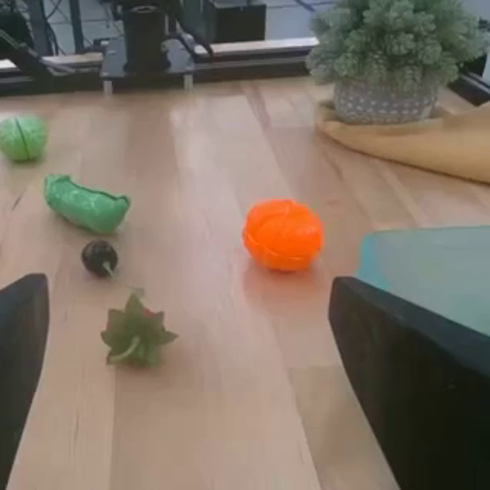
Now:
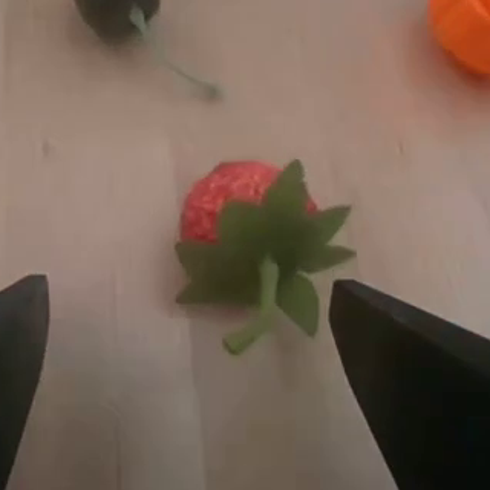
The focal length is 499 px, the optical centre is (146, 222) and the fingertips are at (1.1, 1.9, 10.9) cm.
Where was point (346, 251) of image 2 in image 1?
[173, 334]
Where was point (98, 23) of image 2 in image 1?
[93, 269]
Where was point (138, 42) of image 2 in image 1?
[110, 276]
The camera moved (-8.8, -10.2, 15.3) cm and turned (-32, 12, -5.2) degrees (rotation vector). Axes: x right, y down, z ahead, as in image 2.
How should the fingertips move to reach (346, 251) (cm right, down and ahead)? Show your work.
Same point in image 1: (173, 334)
Lens distortion: small
Corrected for the turn = (173, 334) rotated by (32, -12, 5.2) degrees = (67, 43)
Shift in x = 67 - 346 = -279 px
Pixels from centre = 67 - 146 = -79 px
Depth = (focal length · move right - pixels from centre · move ahead) / shift = (499 · (-8.8) - (-79) · 15.3) / (-279) = (-4391.2 - (-1208.7)) / (-279) = -3182.5 / (-279) = 11.4 cm
Right of the camera = (x - centre x) · depth / focal length = (346 - 146) · 11.4 / 499 = 4.6 cm
Down from the camera = (y - centre y) · depth / focal length = (251 - 222) · 11.4 / 499 = 0.7 cm
From the fingertips = (right, down, depth) - fingertips = (4.6, 0.7, 11.4) - (1.1, 1.9, 10.9) = (3.5, -1.2, 0.5) cm
If I closed now, would that point be between the fingertips? maybe
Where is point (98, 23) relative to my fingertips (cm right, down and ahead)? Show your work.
Same point in image 1: (93, 269)
Lens distortion: small
Corrected for the turn = (93, 269) rotated by (32, -12, 5.2) degrees = (-23, -46)
Shift in x = -23 - 98 = -121 px
Pixels from centre = -23 - 146 = -169 px
Depth = (focal length · move right - pixels from centre · move ahead) / shift = (499 · (-8.8) - (-169) · 15.3) / (-121) = (-4391.2 - (-2585.7)) / (-121) = -1805.5 / (-121) = 14.9 cm
Right of the camera = (x - centre x) · depth / focal length = (98 - 146) · 14.9 / 499 = -1.4 cm
Down from the camera = (y - centre y) · depth / focal length = (23 - 222) · 14.9 / 499 = -5.9 cm
From the fingertips = (right, down, depth) - fingertips = (-1.4, -5.9, 14.9) - (1.1, 1.9, 10.9) = (-2.5, -7.8, 4.0) cm
If I closed now, would that point be between the fingertips? no
